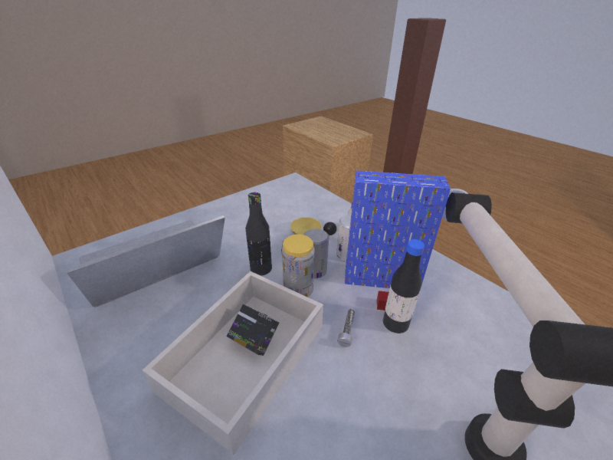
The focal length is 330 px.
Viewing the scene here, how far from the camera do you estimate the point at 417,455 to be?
0.540 metres

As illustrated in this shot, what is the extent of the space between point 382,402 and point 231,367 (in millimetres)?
302

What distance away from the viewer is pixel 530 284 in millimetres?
446

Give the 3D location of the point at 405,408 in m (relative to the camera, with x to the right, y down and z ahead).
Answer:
(0.182, 0.328, 0.601)

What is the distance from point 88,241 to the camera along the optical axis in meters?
2.368

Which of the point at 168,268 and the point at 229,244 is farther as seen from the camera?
the point at 229,244

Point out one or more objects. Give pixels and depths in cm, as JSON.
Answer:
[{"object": "block", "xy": [381, 300], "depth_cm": 77.3}, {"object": "laptop", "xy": [146, 260], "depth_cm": 74.0}, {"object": "box", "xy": [253, 330], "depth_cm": 68.3}, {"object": "jar", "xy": [298, 264], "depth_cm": 73.8}]

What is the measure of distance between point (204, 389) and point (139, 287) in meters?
0.344

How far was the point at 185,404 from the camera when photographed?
54.0 centimetres

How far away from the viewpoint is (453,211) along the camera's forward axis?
2.224ft

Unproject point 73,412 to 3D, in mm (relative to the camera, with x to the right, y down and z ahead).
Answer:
(-315, 246, 442)

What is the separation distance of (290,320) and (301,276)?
10.4cm

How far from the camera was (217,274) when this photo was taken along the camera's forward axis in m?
0.883

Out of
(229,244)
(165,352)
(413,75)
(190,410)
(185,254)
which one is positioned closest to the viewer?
(190,410)

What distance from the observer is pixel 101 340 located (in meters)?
0.713

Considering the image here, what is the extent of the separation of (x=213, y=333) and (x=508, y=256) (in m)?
0.586

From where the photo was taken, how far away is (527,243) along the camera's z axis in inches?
94.49
